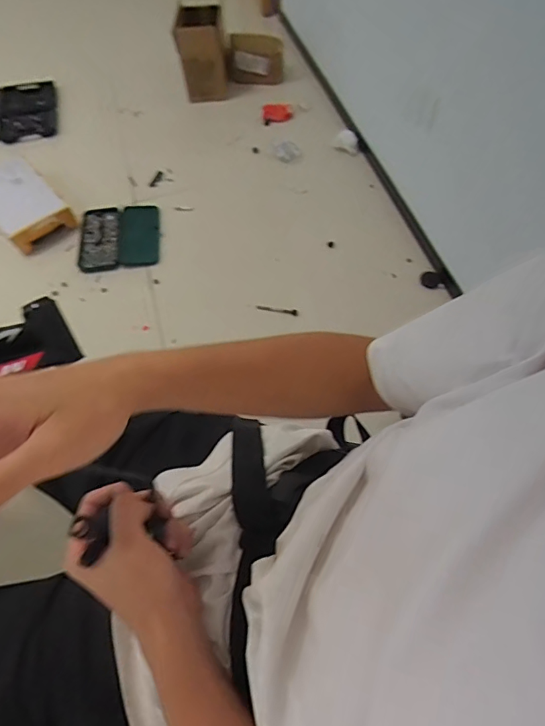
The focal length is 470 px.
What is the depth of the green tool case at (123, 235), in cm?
148.4
